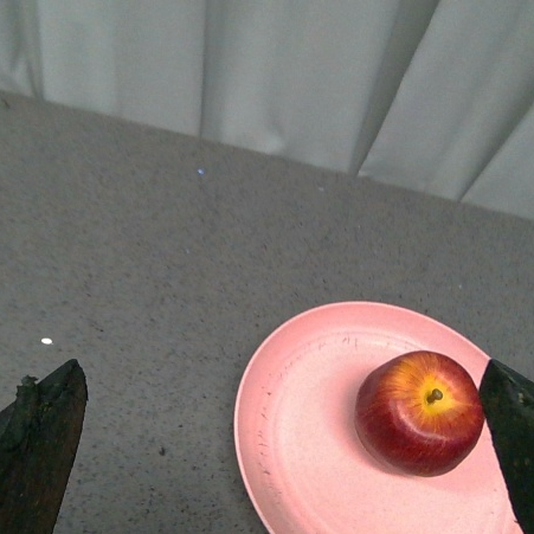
Query: Based on the wrist camera, what up or down move of the end effector aligns it with the wide salmon-pink plate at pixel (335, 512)?
Result: Down 21.4 centimeters.
Query: Left or right of the gripper: the wide salmon-pink plate?
Result: Right.
